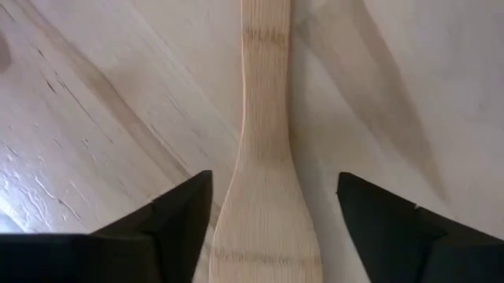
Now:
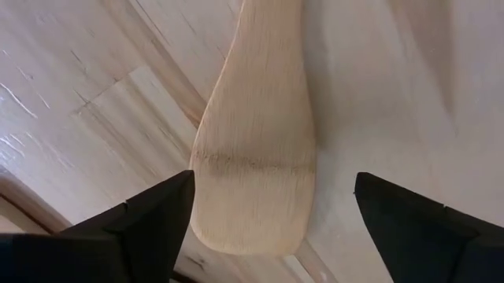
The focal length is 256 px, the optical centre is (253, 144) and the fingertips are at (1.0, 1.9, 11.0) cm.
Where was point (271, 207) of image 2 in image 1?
out of view
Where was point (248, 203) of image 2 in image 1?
out of view
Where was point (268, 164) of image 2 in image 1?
[278, 259]
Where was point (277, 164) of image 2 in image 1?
[285, 258]
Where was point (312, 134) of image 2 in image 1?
[312, 228]
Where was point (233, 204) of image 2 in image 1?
out of view
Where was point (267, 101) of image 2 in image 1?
[268, 206]
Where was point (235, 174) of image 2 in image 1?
[249, 269]
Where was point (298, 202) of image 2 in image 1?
out of view
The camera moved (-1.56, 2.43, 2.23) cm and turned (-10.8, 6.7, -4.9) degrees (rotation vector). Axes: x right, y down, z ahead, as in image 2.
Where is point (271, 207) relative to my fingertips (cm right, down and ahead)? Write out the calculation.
In image 1: out of view, so can't triangulate
Depth ≈ 12.5 cm
Right of the camera = (x − centre x) × depth / focal length = (271 − 253) × 12.5 / 256 = 0.9 cm
Down from the camera = (y − centre y) × depth / focal length = (207 − 144) × 12.5 / 256 = 3.1 cm
Offset = (right, down, depth) − fingertips = (0.9, 3.1, 12.5) − (1.0, 1.9, 11.0) = (-0.1, 1.2, 1.5) cm
Is that point where the fingertips would close? maybe
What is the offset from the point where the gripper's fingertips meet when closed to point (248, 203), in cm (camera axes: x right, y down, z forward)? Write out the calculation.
In image 1: out of view, so can't triangulate
Depth ≈ 12.4 cm
Right of the camera = (x − centre x) × depth / focal length = (248 − 253) × 12.4 / 256 = -0.2 cm
Down from the camera = (y − centre y) × depth / focal length = (203 − 144) × 12.4 / 256 = 2.9 cm
Offset = (right, down, depth) − fingertips = (-0.2, 2.9, 12.4) − (1.0, 1.9, 11.0) = (-1.2, 1.0, 1.4) cm
Is that point where the fingertips would close? maybe
